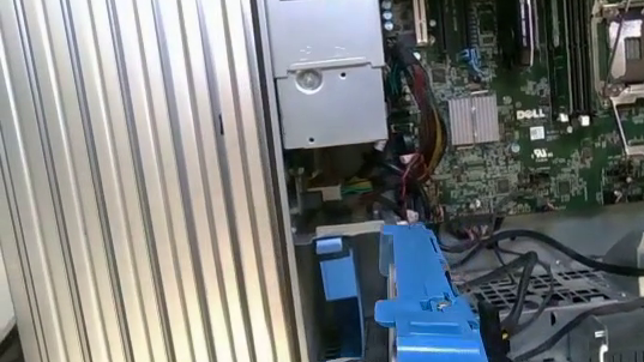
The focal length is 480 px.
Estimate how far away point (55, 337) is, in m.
0.483
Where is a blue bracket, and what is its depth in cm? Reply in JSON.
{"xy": [333, 252], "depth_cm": 30.7}
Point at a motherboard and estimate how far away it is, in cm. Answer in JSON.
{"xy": [558, 18], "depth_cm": 43.7}
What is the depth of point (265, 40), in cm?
28.5
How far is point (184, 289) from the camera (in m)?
0.478
